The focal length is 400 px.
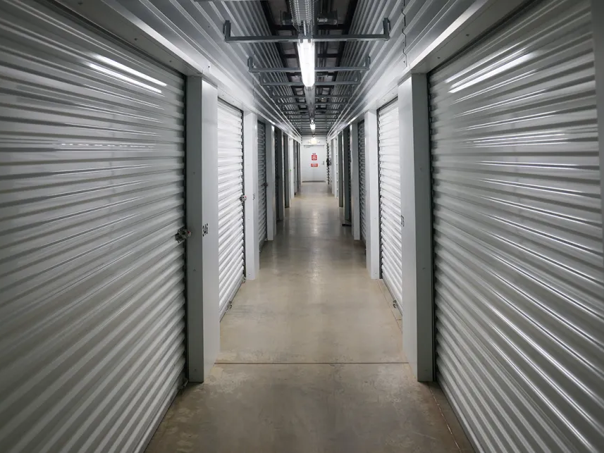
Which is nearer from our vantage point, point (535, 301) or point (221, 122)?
point (535, 301)

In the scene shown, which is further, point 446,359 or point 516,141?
point 446,359

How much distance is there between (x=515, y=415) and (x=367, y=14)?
3900mm

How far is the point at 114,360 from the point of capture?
2.02 m

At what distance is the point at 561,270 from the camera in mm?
1476

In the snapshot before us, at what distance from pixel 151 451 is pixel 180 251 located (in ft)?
4.22

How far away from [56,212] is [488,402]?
2.26m

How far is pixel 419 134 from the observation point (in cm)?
299

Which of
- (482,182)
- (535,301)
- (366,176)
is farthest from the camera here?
(366,176)

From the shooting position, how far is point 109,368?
197 cm

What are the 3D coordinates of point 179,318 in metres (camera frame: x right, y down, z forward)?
(-0.91, 0.68, 2.97)

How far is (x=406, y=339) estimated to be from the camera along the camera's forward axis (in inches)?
136

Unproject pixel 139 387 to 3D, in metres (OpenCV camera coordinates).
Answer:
(-0.93, 0.93, 2.31)

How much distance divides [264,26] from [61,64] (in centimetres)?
402

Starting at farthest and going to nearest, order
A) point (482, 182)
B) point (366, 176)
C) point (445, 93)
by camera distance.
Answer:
1. point (366, 176)
2. point (445, 93)
3. point (482, 182)

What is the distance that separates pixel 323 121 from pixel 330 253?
5831 mm

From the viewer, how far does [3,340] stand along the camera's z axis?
128 cm

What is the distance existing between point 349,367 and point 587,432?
6.83 ft

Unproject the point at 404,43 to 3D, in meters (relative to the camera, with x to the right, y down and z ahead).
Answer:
(0.76, -1.35, 2.97)

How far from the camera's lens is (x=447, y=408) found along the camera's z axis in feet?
8.99

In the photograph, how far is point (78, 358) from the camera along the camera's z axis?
171 cm

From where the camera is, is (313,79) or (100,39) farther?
(313,79)

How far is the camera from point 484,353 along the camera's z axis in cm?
217
